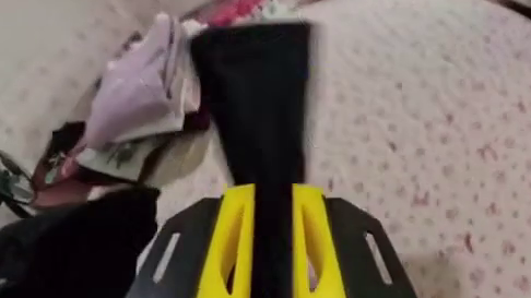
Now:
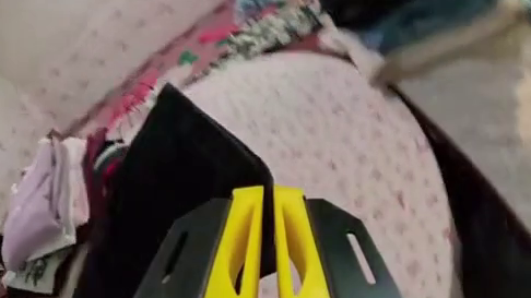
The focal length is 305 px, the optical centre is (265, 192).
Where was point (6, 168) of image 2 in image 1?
[84, 58]
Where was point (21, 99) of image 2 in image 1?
out of view
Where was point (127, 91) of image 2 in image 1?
[227, 4]
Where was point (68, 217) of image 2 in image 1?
[179, 100]
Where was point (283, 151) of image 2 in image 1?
[460, 78]
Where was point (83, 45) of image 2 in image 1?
out of view
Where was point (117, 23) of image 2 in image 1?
out of view
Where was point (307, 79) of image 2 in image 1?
[477, 18]
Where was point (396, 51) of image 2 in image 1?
out of view
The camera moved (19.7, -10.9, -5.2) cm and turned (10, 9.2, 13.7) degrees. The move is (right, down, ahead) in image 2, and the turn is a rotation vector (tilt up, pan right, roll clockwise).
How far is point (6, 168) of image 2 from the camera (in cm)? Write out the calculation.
In image 1: (84, 58)
Lens distortion: too large to triangulate
Depth ≈ 224.1 cm
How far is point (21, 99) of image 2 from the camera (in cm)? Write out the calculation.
In image 1: out of view, so can't triangulate
Depth ≈ 263.0 cm
